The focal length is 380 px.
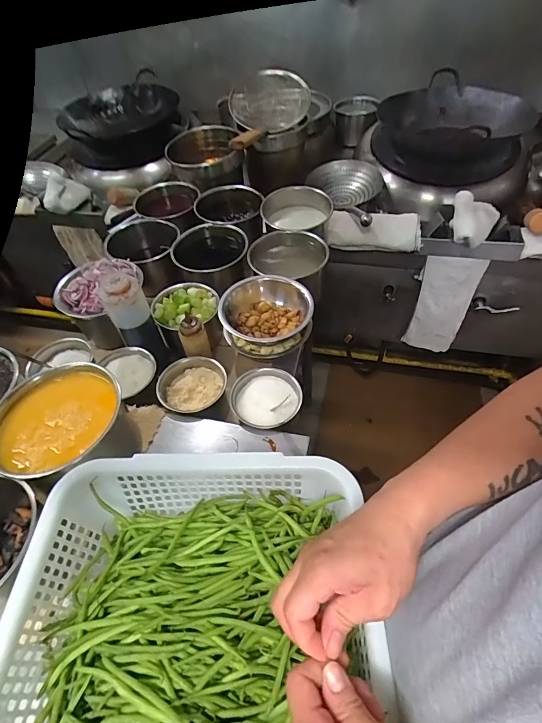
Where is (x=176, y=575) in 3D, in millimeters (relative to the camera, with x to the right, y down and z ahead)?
(-100, 226, 406)

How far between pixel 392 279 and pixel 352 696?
39.49 inches

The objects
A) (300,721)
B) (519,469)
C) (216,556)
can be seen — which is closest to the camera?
(300,721)

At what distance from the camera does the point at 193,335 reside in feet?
2.184

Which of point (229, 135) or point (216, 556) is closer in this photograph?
point (216, 556)

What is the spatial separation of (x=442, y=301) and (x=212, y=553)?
956 mm

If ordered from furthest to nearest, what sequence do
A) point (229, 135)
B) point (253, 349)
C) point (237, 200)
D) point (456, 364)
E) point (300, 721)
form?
point (456, 364) > point (229, 135) > point (237, 200) > point (253, 349) > point (300, 721)

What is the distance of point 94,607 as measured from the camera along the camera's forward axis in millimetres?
408

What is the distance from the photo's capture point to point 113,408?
1.727 ft

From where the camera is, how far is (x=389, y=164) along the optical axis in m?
1.149

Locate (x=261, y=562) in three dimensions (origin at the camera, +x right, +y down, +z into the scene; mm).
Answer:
(-11, 212, 404)

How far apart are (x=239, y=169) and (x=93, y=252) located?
547mm

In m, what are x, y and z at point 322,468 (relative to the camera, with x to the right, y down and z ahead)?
(0.059, 0.121, 0.432)

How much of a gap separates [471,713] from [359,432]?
1.192 m

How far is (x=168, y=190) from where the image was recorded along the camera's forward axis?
102.4 cm

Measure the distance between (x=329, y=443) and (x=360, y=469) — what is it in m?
0.144

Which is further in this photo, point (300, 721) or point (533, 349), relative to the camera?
point (533, 349)

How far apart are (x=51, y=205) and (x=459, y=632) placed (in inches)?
52.88

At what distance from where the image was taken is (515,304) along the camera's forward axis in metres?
1.059

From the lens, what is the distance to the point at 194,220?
933 mm

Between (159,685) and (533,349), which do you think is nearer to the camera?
(159,685)

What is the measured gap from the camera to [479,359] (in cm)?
145.7

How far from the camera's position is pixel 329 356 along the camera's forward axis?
63.51 inches
